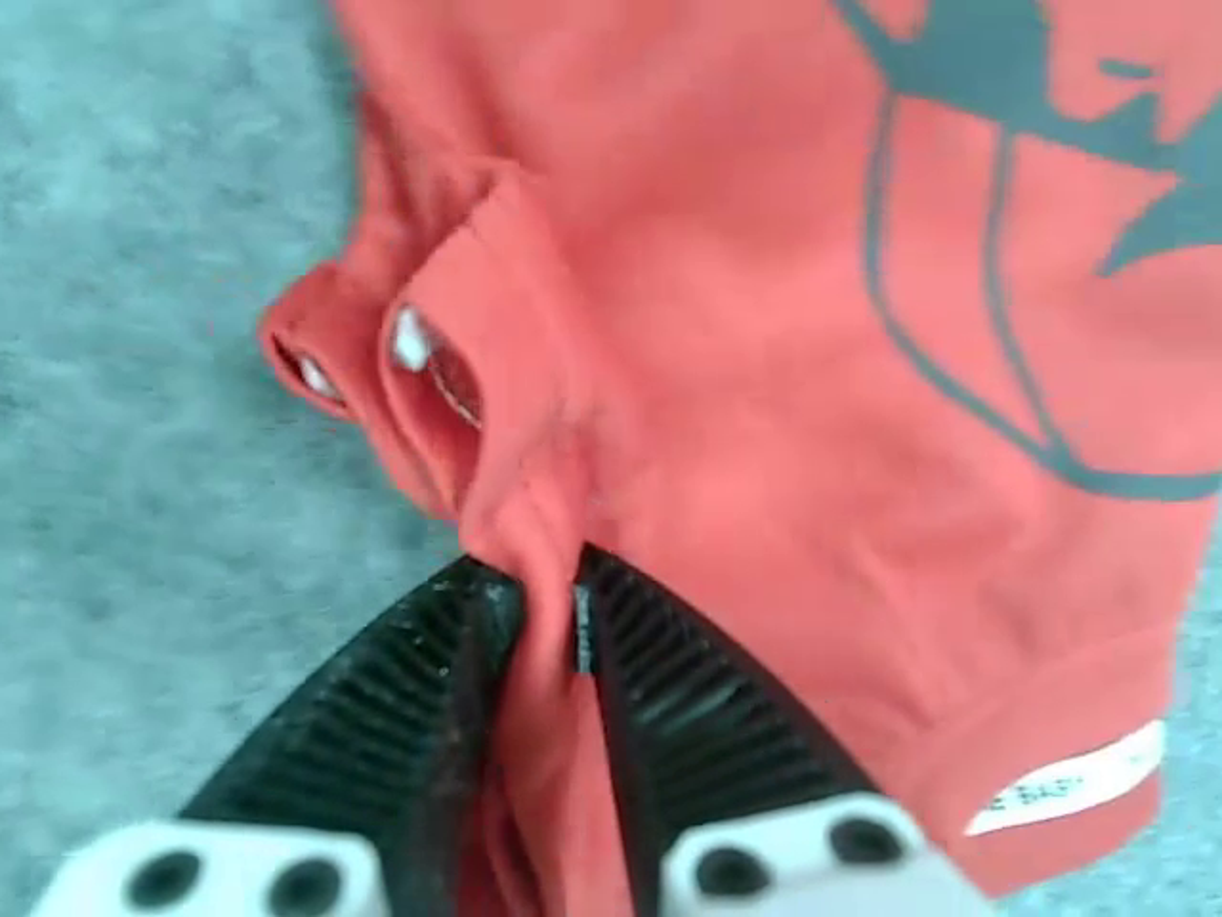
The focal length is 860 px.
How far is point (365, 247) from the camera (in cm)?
12.6
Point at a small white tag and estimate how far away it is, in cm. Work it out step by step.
Location: (1075, 784)
Opposite edges: (967, 829), (1163, 748)
Apparent size = √((1163 − 967)² + (829 − 748)²) = 212 px
Real size ≈ 4.1 cm
Distance from the camera = focal length × real size ÷ apparent size = 860 × 4.1 ÷ 212 = 16.6 cm
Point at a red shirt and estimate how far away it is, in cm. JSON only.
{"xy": [816, 304], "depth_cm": 13.5}
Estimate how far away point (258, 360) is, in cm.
13.9
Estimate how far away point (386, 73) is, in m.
0.119
